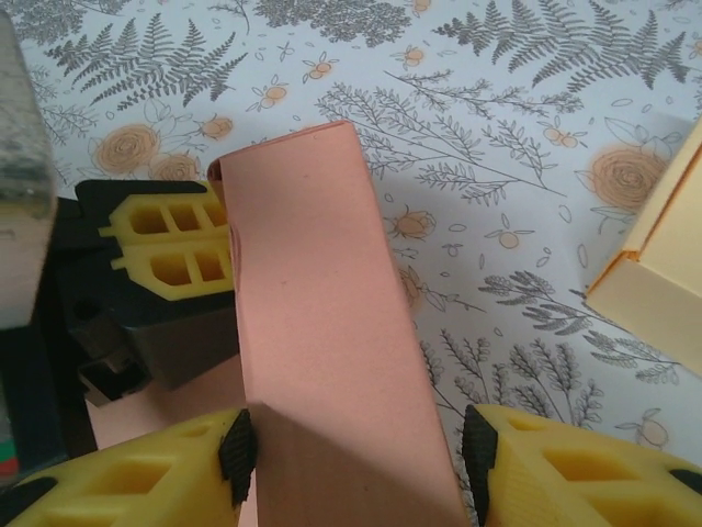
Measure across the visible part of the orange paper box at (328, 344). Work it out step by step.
Actual size ≈ 3.9 cm
Endpoints: (243, 369), (411, 321)
Apparent size = √((411 − 243)² + (369 − 321)²) = 175 px
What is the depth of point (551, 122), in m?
0.246
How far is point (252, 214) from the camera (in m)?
0.109
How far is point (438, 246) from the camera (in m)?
0.214
